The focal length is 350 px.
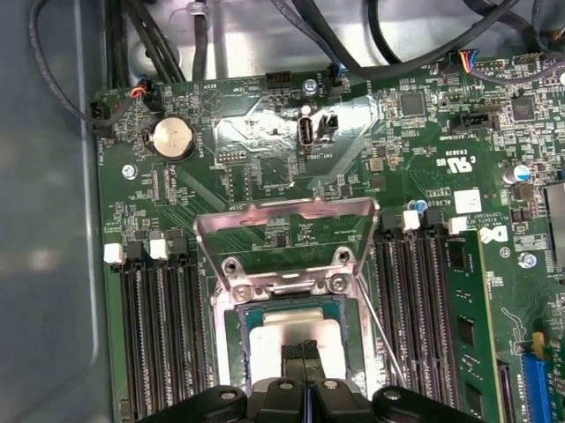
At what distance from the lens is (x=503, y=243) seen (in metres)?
0.18

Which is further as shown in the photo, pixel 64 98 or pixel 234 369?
pixel 234 369

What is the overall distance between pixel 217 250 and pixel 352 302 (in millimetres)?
71

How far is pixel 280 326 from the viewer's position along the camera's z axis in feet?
0.54

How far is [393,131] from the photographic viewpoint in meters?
0.18

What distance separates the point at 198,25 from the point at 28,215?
0.446 ft

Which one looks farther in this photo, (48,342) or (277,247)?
(277,247)

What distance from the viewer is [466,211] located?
177 mm

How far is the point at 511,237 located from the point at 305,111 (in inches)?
4.82

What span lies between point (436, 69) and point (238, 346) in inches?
6.84

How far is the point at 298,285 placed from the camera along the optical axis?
0.552 feet

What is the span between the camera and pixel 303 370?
0.413 ft

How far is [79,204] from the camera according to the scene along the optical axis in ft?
0.53

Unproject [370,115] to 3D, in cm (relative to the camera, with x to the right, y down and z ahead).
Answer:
(4.6, -5.2, 18.0)

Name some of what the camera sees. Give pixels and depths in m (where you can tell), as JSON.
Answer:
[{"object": "thin wire locking lever", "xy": [380, 328]}, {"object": "cpu cover", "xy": [288, 231], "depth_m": 0.174}]

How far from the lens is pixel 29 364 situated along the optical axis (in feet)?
0.40

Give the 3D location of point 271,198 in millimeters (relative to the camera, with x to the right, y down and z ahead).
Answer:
(-5, -8, 174)

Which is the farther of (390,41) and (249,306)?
(390,41)
